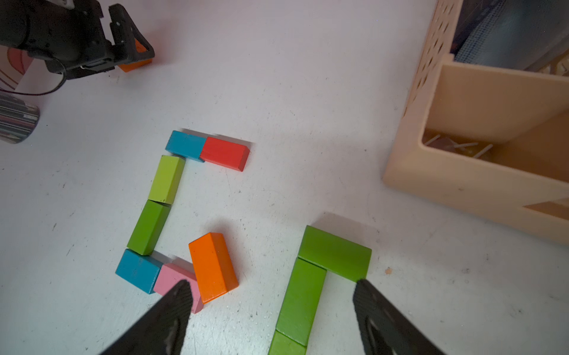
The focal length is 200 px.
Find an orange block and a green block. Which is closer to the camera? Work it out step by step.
Orange block: pixel (212, 265), depth ≈ 20.6 cm
Green block: pixel (335, 251), depth ≈ 18.1 cm
Depths: 18.1 < 20.6
Closer: green block
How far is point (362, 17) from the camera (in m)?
0.285
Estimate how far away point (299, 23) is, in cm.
31.0
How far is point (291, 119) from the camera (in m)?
0.264
